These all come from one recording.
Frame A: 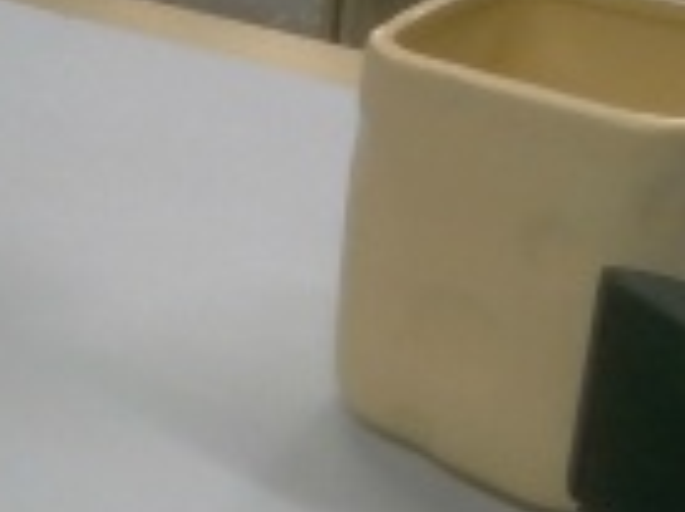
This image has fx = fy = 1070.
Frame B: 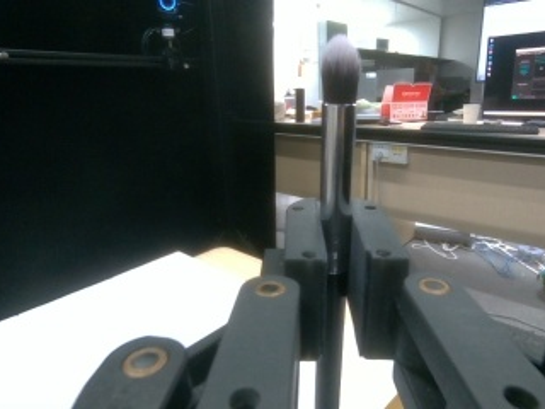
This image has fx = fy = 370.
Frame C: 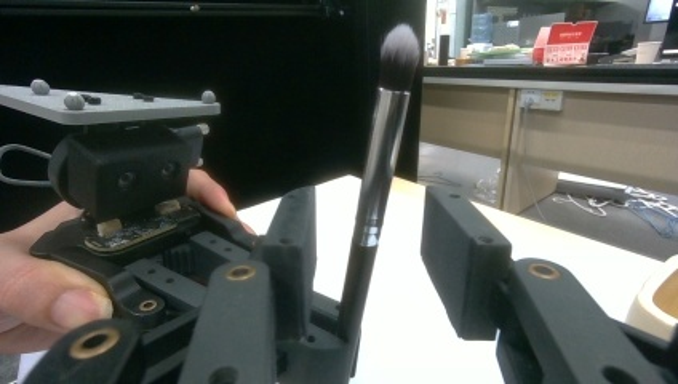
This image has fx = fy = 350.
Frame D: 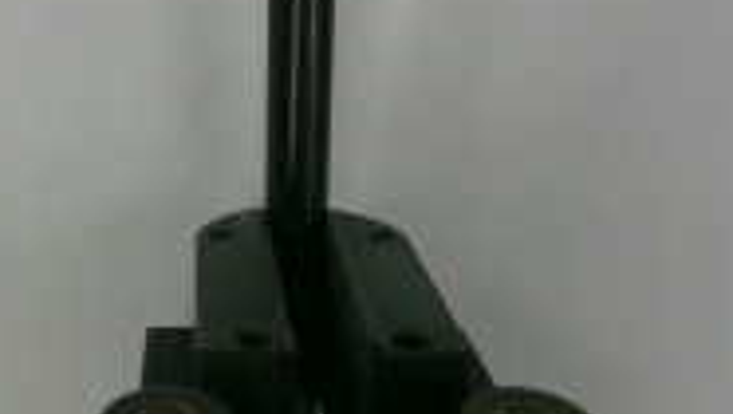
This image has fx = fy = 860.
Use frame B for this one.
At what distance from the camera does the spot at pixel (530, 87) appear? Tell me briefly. Estimated at 58.8 in.
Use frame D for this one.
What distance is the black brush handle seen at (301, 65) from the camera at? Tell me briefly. 3.4 in or so.
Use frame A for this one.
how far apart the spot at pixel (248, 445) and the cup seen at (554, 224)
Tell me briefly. Roughly 4.2 in.
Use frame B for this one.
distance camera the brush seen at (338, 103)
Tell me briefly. Depth: 3.1 in.
